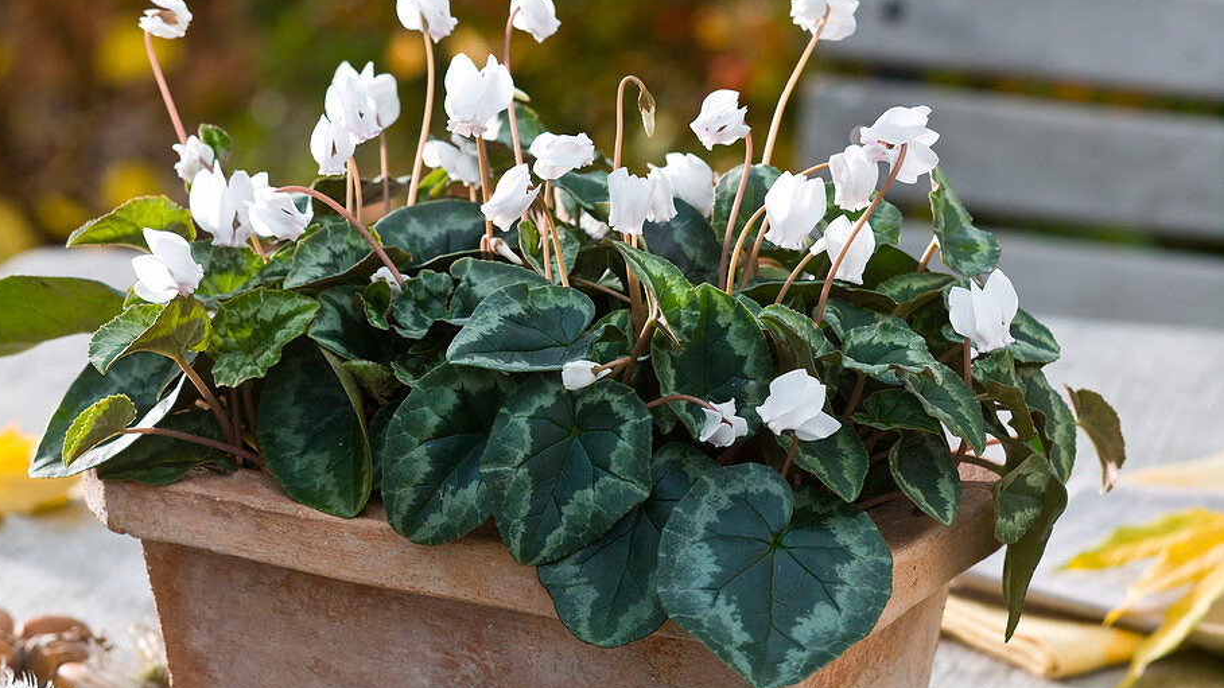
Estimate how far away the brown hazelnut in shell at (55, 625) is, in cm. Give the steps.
Edge pixels: (16, 630), (92, 629)
Actual span ≈ 2.1 cm
Span in pixels = √((92 − 16)² + (630 − 629)²) = 76 px
Focal length ≈ 4190 px
Depth = focal length × actual span / span in pixels = 4190 × 2.1 / 76 = 115.8 cm
